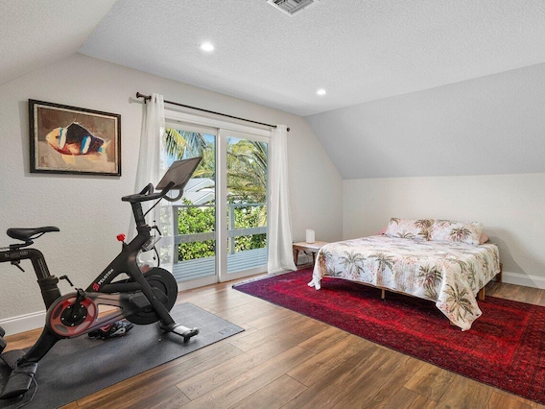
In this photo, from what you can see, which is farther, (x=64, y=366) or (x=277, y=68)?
(x=277, y=68)

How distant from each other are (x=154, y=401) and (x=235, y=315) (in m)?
1.29

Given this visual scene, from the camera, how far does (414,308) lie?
3.19 metres

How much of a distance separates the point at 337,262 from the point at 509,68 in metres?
2.68

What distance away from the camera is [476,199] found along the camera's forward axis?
4.48 metres

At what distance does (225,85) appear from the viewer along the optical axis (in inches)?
147

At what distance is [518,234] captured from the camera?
4129 mm

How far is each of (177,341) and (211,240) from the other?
1.68m

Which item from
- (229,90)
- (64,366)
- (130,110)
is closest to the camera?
(64,366)

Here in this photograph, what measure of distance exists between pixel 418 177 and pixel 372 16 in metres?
3.31

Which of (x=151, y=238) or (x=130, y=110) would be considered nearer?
(x=151, y=238)

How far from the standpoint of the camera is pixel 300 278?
14.0ft

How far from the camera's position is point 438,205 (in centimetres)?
483

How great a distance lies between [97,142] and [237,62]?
1556 mm

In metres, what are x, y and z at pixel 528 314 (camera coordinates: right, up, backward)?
(2.45, -1.05, -3.05)

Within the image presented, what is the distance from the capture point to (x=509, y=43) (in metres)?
2.67

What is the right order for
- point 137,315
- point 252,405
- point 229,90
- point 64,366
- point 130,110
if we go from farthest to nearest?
point 229,90
point 130,110
point 137,315
point 64,366
point 252,405

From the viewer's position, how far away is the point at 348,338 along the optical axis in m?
2.53

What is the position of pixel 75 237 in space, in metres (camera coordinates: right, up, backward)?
(-1.82, -0.30, -2.87)

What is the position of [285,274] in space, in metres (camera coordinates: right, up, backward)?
(0.18, -0.99, -4.50)

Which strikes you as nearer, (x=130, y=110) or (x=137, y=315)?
(x=137, y=315)

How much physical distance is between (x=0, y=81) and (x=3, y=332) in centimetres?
195

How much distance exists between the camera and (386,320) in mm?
2894
